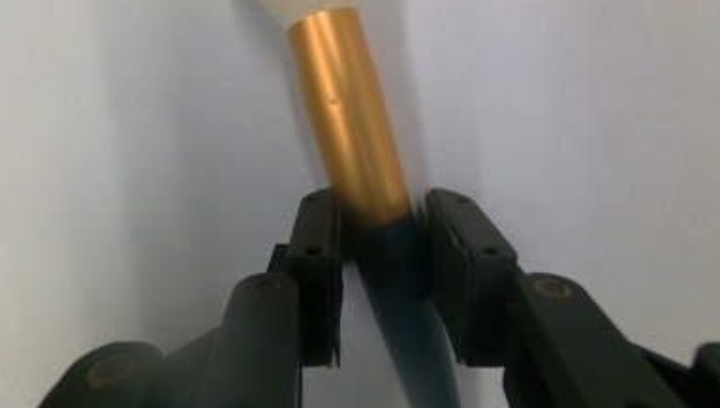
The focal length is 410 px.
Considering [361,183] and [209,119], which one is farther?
[209,119]

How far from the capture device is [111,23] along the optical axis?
0.332 ft

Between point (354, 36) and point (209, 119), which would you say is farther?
point (209, 119)

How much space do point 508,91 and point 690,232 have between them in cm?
6.1

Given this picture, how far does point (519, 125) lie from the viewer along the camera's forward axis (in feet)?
0.343

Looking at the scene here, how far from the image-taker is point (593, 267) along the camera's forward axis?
11.1cm

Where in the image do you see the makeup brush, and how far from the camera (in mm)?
(354,132), 81 mm

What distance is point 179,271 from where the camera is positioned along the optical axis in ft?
0.374

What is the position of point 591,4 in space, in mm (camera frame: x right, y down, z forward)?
(56, -48, 99)

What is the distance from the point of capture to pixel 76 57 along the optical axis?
4.06 inches

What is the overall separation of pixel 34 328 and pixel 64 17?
3.52 inches

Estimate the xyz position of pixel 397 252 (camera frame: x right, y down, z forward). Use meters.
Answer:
(0.008, 0.010, 0.086)

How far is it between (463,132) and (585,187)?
0.115 ft

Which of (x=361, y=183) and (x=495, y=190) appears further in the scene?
(x=495, y=190)

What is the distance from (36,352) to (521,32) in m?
0.164

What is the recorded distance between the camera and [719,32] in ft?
0.327

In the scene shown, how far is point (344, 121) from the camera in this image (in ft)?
0.264

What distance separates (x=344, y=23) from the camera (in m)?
0.078
